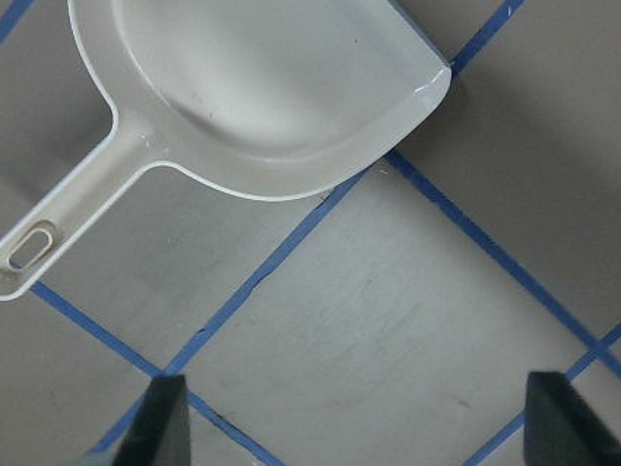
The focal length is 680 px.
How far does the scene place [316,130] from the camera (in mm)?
460

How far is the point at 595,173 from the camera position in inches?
19.04

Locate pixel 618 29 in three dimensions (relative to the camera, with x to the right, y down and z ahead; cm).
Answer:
(20.6, -13.6, 45.3)

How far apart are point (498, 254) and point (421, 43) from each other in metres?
0.164

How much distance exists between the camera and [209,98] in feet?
1.477

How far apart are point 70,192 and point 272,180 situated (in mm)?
124

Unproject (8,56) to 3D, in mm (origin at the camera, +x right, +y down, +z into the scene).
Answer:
(-197, -115, 441)

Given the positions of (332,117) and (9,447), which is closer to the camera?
(332,117)

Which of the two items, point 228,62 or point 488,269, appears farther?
point 488,269

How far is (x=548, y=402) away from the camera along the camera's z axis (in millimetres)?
138

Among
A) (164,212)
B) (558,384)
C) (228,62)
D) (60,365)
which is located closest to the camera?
(558,384)

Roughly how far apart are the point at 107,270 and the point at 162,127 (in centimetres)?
11.5

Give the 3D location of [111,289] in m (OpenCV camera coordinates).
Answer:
(-0.144, 0.041, 0.495)

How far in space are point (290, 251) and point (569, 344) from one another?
8.95 inches

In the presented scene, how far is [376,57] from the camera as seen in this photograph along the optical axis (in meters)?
0.448

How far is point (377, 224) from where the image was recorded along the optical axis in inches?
19.26

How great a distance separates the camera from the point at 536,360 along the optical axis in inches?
20.82

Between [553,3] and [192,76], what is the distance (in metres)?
0.242

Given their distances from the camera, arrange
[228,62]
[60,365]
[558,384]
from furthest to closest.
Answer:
[60,365]
[228,62]
[558,384]

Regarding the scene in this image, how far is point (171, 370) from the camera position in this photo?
0.517m

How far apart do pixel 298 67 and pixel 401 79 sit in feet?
0.225

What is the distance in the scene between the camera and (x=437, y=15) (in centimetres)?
44.5

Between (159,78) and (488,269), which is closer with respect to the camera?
(159,78)
